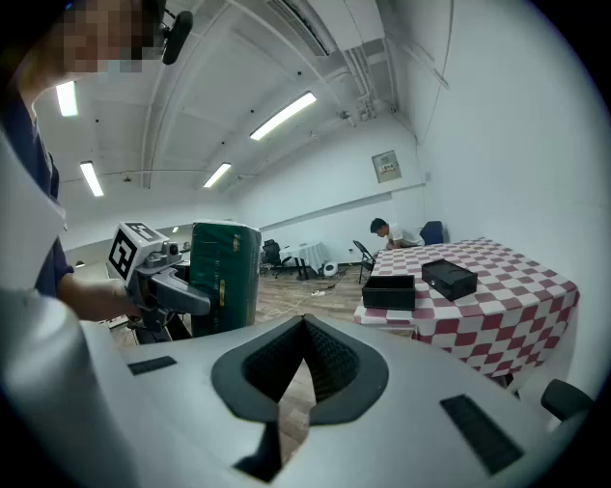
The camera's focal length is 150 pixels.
**Question:** Is the spot at x=356, y=127 in excess of 150 cm from the lens? Yes or no?
**Answer:** yes

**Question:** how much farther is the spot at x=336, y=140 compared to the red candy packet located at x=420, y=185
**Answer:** not in the image

**Question:** Compared with the spot at x=428, y=329, is the spot at x=415, y=216 closer to the camera? Yes or no?
**Answer:** no

**Question:** Please compare the spot at x=227, y=166 and the container located at x=390, y=291 and say which is nearer to the camera.
**Answer:** the container located at x=390, y=291

